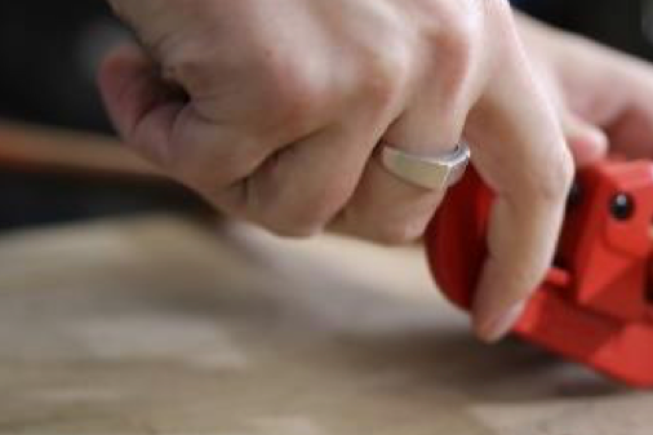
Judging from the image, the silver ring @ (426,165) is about 0.02m long.
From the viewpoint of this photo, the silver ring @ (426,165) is 0.51m away.
